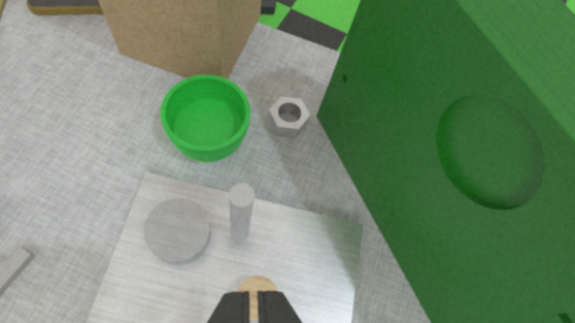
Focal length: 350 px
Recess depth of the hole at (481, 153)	0.004 metres
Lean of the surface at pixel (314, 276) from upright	90 degrees
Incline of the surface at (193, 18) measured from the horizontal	90 degrees
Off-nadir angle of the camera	28 degrees
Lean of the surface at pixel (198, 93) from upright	10 degrees
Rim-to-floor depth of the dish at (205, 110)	0.020 metres
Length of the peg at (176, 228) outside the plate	0.013 metres
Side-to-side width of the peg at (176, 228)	0.038 metres
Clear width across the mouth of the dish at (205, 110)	0.053 metres
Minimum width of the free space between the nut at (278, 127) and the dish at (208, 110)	0.015 metres
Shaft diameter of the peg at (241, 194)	0.011 metres
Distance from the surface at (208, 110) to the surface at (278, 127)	0.054 metres
